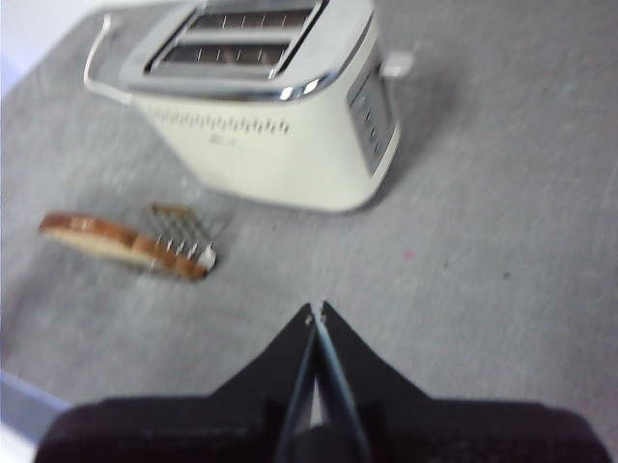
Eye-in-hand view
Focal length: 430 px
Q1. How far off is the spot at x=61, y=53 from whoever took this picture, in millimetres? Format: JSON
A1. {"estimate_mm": 942}

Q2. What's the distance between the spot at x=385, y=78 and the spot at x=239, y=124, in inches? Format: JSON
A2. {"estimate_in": 5.7}

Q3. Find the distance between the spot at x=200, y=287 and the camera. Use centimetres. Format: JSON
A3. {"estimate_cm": 48.5}

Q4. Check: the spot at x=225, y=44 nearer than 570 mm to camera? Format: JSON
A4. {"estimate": true}

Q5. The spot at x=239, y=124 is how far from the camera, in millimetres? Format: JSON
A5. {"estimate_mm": 388}

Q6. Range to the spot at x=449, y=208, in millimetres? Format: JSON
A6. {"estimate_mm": 447}

